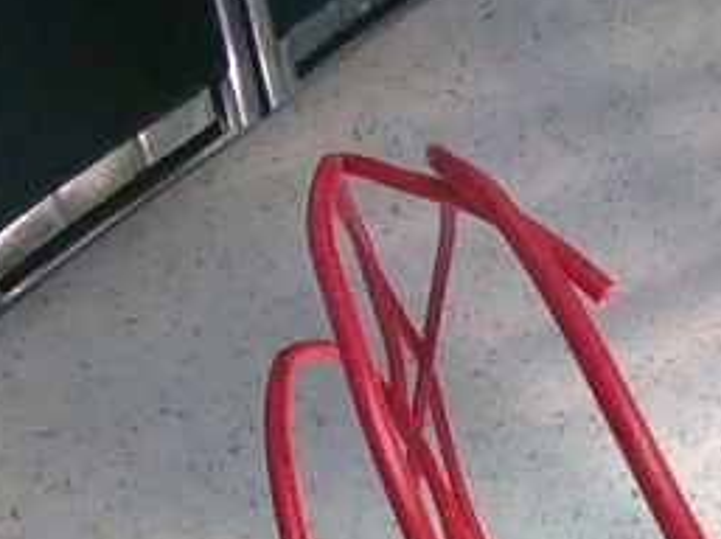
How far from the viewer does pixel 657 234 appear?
18.07 inches

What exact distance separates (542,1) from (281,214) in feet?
0.53

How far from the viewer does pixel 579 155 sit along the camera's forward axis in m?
0.46

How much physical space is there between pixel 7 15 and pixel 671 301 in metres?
0.28

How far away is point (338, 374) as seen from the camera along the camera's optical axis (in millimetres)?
387

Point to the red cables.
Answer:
[402,394]

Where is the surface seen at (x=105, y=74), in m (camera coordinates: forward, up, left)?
(0.379, 0.065, 0.085)

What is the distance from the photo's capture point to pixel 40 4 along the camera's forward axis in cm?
38.0

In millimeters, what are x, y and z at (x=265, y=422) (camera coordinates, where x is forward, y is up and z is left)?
(351, -49, 30)

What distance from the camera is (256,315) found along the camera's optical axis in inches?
15.05

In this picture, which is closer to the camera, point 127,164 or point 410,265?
point 127,164

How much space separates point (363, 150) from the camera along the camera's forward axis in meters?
0.42

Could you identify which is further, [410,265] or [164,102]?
[410,265]

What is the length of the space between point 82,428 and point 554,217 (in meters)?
0.20

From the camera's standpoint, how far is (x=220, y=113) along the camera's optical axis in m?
0.36

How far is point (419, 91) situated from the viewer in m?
0.43

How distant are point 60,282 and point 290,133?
0.10m
